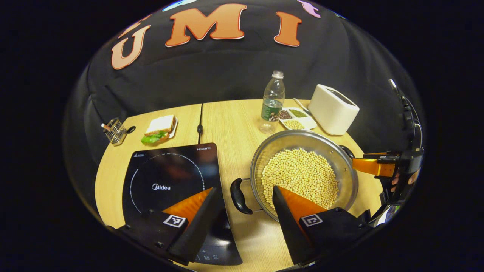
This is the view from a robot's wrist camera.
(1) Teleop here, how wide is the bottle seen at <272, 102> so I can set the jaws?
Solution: The physical width of the bottle seen at <272, 102> comes out to 60 mm.
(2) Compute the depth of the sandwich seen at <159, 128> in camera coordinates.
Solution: The sandwich seen at <159, 128> lies at roughly 335 mm from the camera.
